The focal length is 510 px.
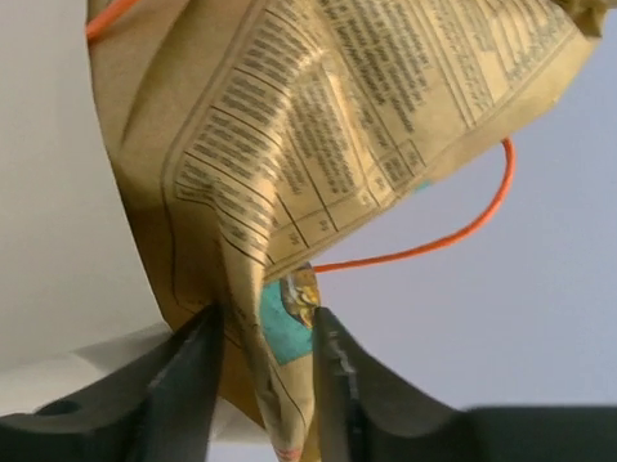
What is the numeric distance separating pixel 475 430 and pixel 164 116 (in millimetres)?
121

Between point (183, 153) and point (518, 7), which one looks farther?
point (518, 7)

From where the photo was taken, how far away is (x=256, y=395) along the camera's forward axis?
5.66 inches

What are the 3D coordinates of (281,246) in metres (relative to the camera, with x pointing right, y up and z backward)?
(-0.008, -0.005, -0.154)

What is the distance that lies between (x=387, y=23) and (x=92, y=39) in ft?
0.290

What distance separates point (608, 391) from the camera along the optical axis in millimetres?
451

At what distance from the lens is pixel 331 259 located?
1.544 ft

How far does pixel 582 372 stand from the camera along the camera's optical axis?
45.1 cm

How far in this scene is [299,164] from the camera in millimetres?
144

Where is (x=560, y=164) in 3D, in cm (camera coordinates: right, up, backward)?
(20.3, 5.4, -41.8)

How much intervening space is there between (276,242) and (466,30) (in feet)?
0.269

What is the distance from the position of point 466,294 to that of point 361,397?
1.311 feet

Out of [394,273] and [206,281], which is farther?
[394,273]

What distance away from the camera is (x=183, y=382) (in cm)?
9.4

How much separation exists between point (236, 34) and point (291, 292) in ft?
0.254

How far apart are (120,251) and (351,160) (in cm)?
6.9

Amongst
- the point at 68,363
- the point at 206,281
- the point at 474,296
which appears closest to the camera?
the point at 68,363

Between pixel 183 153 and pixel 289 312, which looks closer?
pixel 183 153

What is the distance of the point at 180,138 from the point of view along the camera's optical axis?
0.430ft

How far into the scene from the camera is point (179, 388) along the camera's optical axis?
0.301 feet

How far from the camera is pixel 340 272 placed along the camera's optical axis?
18.58 inches

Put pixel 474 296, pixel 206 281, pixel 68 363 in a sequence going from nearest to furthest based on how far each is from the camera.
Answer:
pixel 68 363 → pixel 206 281 → pixel 474 296

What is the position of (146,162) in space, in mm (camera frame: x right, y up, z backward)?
(-43, 18, -132)
